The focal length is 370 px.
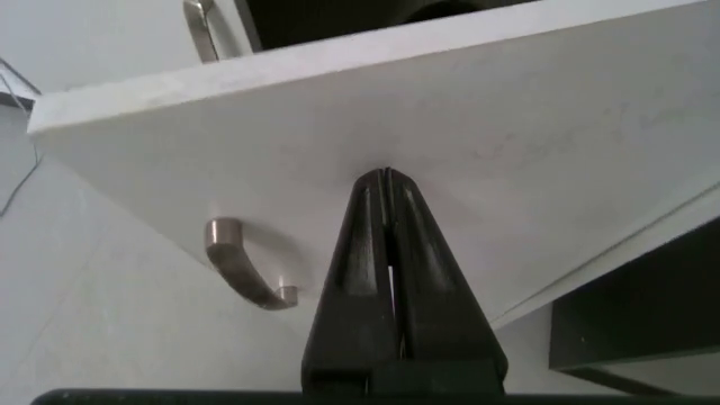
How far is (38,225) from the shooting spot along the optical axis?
1015mm

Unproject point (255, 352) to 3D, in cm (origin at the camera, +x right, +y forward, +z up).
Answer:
(-22.0, 79.3, -33.0)

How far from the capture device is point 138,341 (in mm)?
824

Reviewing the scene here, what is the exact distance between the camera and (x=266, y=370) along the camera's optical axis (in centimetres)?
77.3

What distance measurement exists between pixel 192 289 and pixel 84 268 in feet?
1.021

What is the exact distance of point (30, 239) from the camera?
993 millimetres

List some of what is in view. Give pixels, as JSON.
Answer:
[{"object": "curved metal handle", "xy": [243, 264]}]

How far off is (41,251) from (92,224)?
14.1cm

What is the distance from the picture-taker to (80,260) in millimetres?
944

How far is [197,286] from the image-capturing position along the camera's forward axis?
88.2 centimetres

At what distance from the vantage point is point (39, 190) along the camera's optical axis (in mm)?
1076

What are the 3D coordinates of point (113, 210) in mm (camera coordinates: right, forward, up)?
(-675, 1002, -26)

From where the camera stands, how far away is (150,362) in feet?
2.618

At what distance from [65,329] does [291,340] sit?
1.799ft

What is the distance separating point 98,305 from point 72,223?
0.932ft
